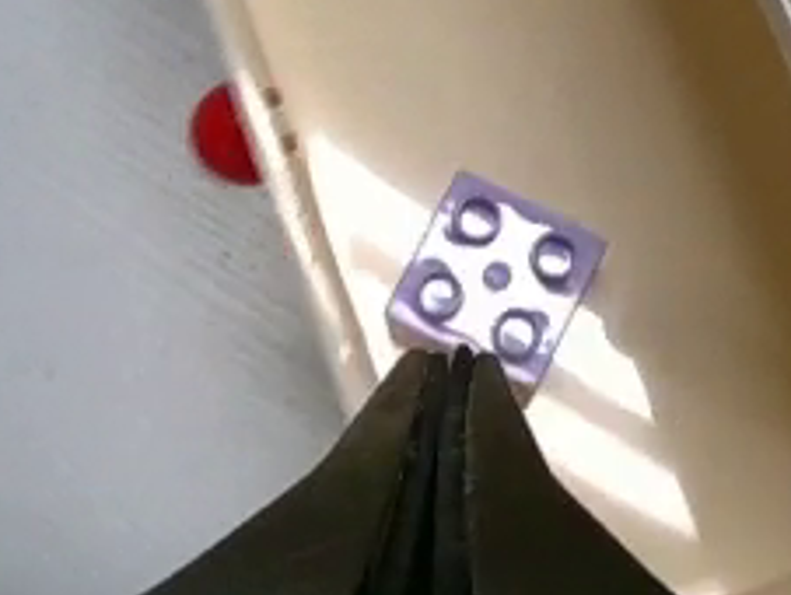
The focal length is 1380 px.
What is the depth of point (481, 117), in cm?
28.2
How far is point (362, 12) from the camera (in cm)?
28.6
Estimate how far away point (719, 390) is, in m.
0.271
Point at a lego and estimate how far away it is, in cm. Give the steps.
Position in the image: (495, 281)
Opposite edges: (417, 245), (567, 320)
Size in the image = √((567 - 417)² + (320 - 245)²) = 168 px
Real size ≈ 3.1 cm
Depth = focal length · real size / size in the image = 1380 · 3.1 / 168 = 25.5 cm
